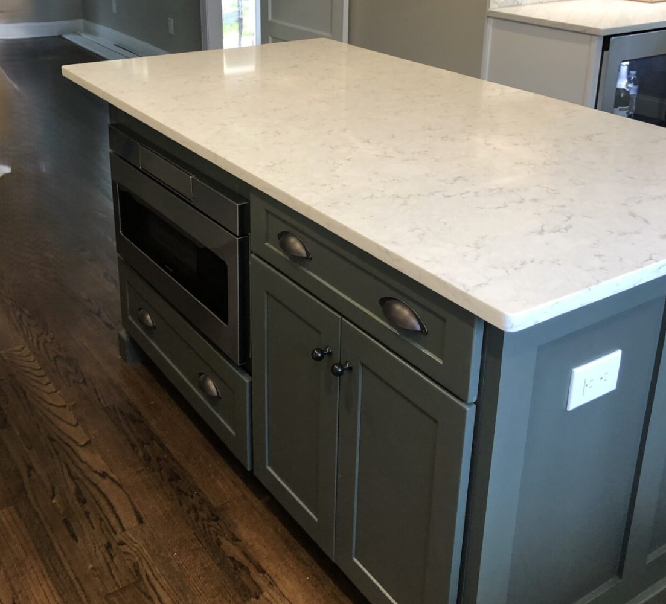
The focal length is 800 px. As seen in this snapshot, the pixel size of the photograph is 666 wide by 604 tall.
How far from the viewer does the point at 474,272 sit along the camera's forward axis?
1.17 metres

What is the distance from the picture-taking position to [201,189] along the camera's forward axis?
6.04 ft

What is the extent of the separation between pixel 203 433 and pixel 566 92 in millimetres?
1937

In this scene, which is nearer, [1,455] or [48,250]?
[1,455]

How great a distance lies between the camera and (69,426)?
7.87ft

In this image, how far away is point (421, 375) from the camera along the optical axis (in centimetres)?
130

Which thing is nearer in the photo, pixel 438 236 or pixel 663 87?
pixel 438 236

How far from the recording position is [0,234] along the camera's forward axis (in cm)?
380

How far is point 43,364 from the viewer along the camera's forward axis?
2723 mm

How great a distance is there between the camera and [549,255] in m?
1.22

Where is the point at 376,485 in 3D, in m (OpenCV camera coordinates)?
(0.08, 0.35, 1.50)

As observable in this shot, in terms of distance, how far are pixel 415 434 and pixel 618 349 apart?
37 centimetres

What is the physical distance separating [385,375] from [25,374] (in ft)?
5.58

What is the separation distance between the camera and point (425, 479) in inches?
53.6

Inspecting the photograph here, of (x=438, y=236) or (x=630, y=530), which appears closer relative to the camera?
(x=438, y=236)

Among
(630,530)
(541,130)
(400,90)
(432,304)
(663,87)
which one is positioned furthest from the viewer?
(663,87)

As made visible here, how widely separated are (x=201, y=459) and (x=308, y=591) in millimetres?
582

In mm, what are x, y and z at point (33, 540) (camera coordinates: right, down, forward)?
(-739, 588, 1963)

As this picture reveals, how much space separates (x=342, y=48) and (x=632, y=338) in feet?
5.63

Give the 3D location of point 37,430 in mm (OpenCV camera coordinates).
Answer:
(-882, 385, 2375)

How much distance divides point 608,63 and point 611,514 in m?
2.02

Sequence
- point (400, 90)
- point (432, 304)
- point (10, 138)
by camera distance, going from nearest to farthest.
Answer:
point (432, 304) < point (400, 90) < point (10, 138)

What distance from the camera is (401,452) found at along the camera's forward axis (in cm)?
141
